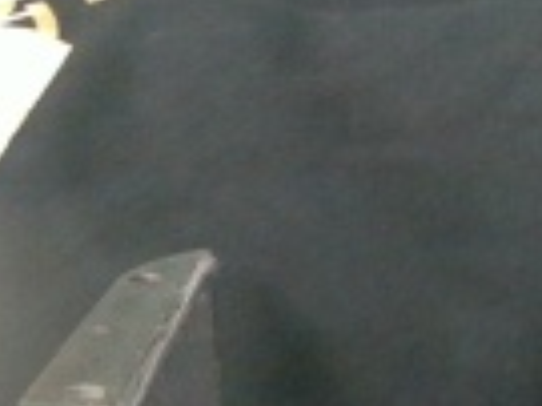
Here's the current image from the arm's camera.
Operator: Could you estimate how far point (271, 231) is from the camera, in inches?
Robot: That's 5.0in.
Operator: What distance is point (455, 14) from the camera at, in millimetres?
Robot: Roughly 145mm.
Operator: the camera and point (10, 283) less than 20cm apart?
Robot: yes
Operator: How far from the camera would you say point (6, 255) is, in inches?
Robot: 5.1in from the camera.
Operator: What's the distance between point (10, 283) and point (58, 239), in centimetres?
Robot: approx 0.9cm
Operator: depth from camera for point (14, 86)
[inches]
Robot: The depth is 5.6in.
